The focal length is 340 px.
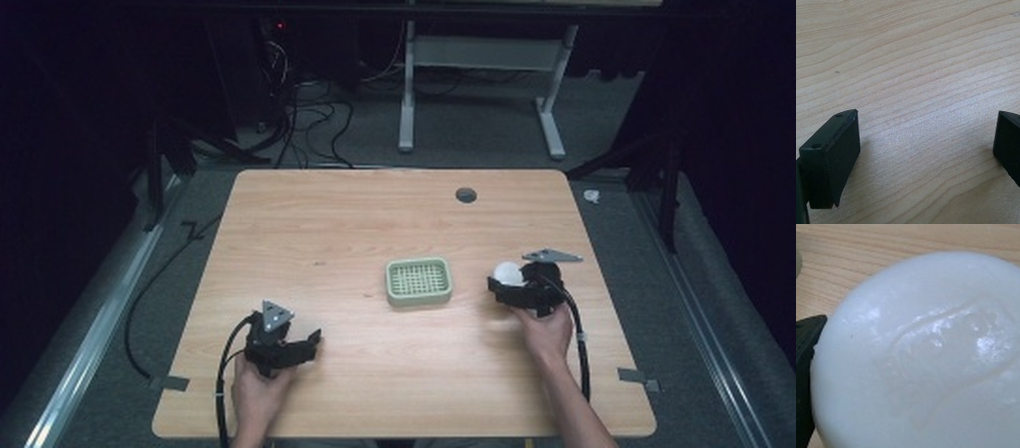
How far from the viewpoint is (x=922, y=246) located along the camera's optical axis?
183 millimetres

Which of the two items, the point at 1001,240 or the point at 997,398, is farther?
the point at 1001,240

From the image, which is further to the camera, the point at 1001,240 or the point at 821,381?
the point at 1001,240

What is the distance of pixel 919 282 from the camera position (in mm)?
79

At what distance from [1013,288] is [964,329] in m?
0.02

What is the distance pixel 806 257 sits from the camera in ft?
0.63

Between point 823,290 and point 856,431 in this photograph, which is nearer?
point 856,431

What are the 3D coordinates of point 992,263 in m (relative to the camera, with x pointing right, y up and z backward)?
(0.020, 0.017, -0.081)

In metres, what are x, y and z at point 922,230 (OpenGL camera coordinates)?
(0.008, 0.059, -0.189)

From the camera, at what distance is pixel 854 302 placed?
0.264 feet

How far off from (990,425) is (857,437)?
2.6 cm

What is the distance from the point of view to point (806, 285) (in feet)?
0.59

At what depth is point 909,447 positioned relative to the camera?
66 mm

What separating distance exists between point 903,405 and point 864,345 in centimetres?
1.6

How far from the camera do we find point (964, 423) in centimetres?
6.6

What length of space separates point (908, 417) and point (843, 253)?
14.0 cm

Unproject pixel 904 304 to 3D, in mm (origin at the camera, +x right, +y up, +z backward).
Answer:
(-1, 7, -77)

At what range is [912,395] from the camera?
0.228 feet

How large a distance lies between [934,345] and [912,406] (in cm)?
1.3

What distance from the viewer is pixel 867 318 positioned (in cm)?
7.7

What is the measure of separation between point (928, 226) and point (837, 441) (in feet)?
0.48
